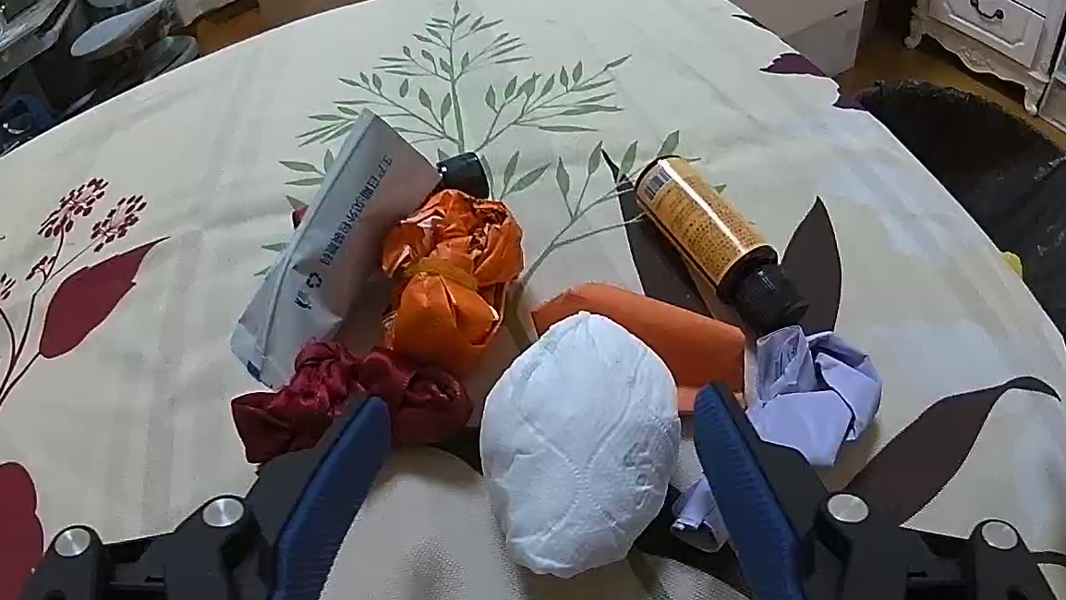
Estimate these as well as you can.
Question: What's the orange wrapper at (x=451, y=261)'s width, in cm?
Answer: It's about 3.9 cm across.

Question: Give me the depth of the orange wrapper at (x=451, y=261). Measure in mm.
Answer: Maybe 151 mm.

